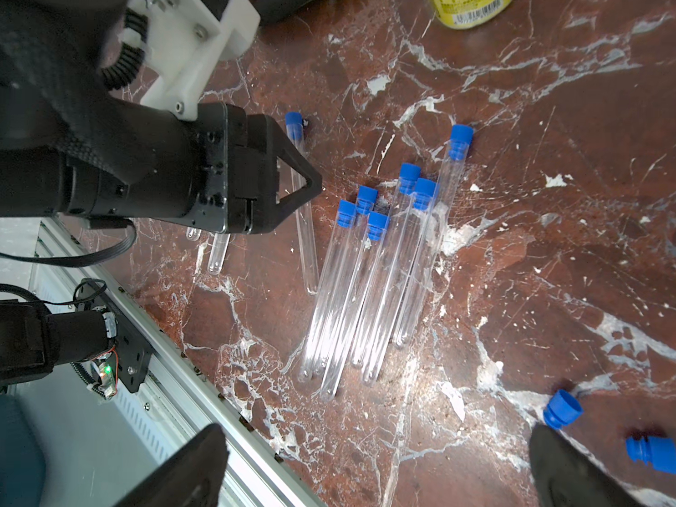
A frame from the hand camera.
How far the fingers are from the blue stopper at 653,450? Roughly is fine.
17 cm
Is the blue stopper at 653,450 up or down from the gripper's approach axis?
down
